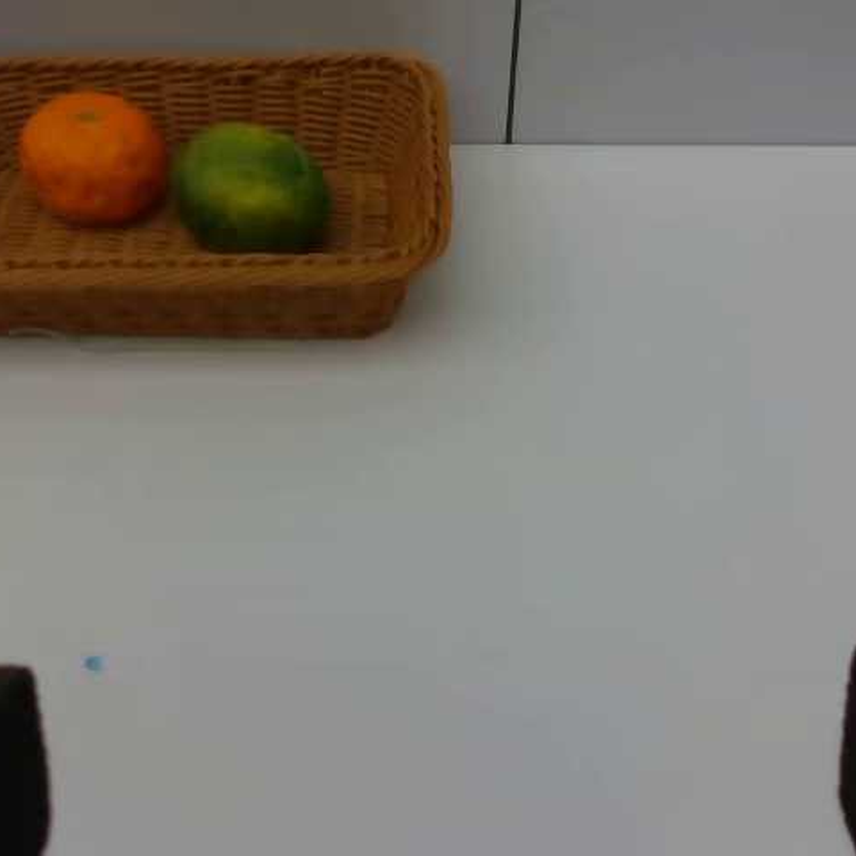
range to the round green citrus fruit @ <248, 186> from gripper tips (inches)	17.4
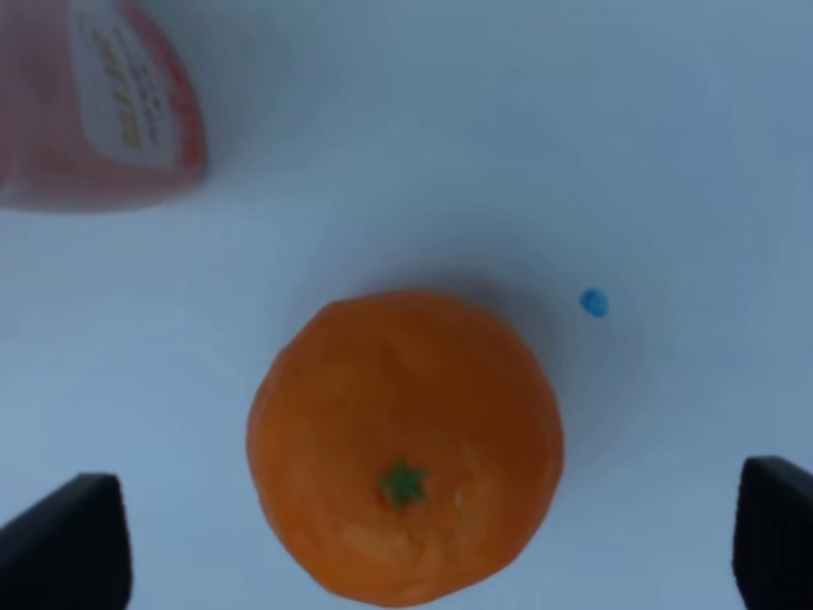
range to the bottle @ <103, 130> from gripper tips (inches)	3.8
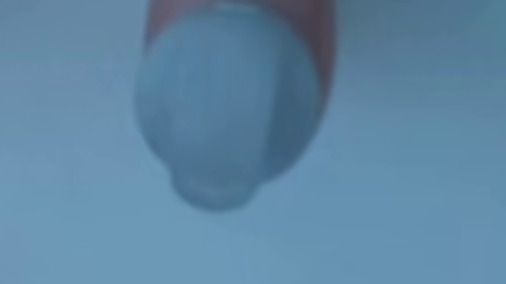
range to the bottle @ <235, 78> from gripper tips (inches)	1.2
